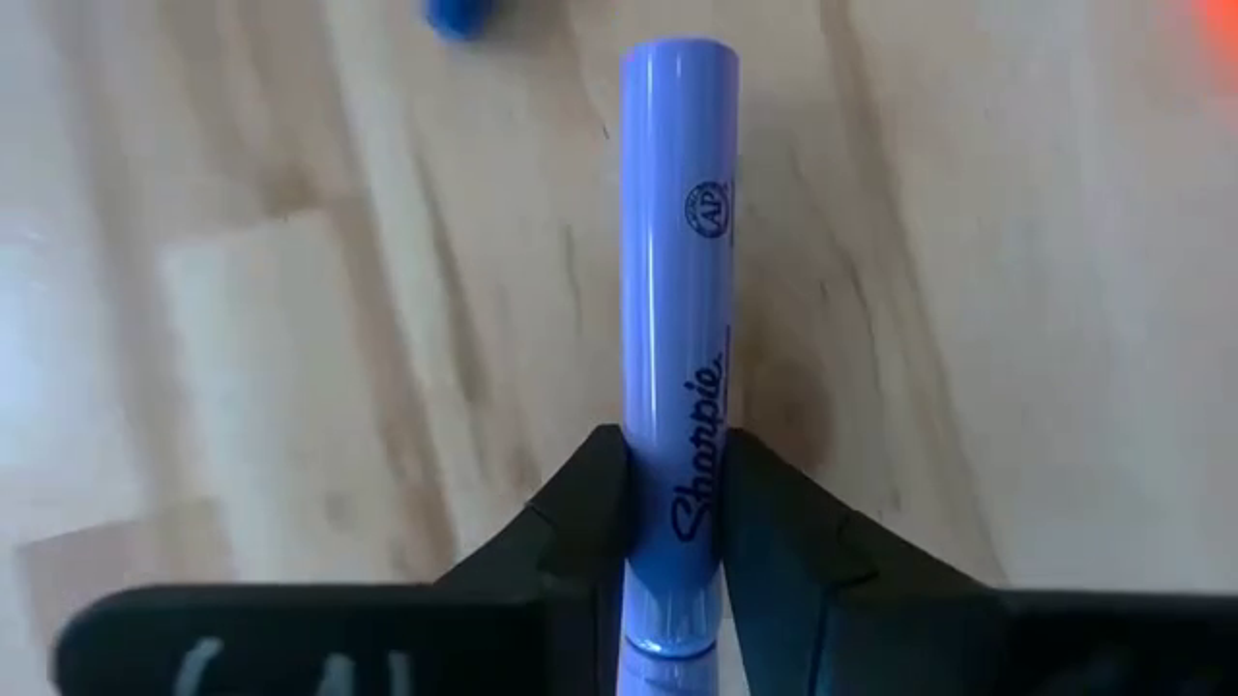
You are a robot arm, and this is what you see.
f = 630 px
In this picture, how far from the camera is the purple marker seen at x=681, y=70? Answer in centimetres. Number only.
8.4
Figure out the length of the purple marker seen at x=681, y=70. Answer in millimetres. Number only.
89
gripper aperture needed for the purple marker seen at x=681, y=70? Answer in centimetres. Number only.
1.5
